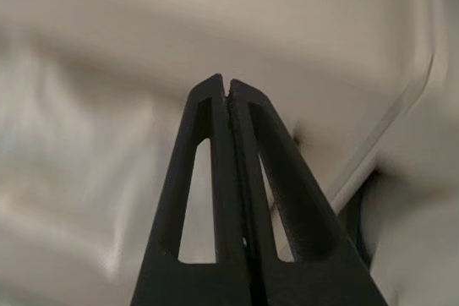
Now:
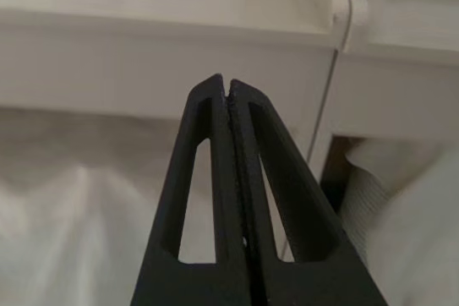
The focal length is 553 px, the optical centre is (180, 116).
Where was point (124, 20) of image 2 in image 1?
[220, 24]
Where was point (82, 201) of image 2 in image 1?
[143, 131]
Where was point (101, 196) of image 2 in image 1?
[159, 134]
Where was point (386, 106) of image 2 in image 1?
[433, 153]
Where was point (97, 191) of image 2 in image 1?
[156, 129]
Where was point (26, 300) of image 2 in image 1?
[77, 195]
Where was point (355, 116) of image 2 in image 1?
[402, 152]
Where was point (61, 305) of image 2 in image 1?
[104, 208]
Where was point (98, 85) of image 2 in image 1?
[182, 66]
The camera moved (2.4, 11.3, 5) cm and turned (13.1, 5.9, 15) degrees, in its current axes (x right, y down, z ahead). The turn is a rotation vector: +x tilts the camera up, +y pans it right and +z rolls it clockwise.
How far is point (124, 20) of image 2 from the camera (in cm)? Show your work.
In image 1: (220, 24)
Lens distortion: small
Corrected for the turn = (220, 24) rotated by (-13.1, -5.9, -15) degrees = (155, 150)
Shift in y = 150 - 20 = 130 px
Pixels from centre = 150 - 116 = 34 px
Depth = (focal length · move down - pixels from centre · move ahead) / shift = (553 · 11.3 - 34 · 5) / 130 = (6248.9 - 170) / 130 = 6078.9 / 130 = 46.8 cm
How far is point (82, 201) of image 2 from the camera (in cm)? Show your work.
In image 1: (143, 131)
Lens distortion: small
Corrected for the turn = (143, 131) rotated by (-13.1, -5.9, -15) degrees = (106, 278)
Shift in y = 278 - 201 = 77 px
Pixels from centre = 278 - 116 = 162 px
Depth = (focal length · move down - pixels from centre · move ahead) / shift = (553 · 11.3 - 162 · 5) / 77 = (6248.9 - 810) / 77 = 5438.9 / 77 = 70.6 cm
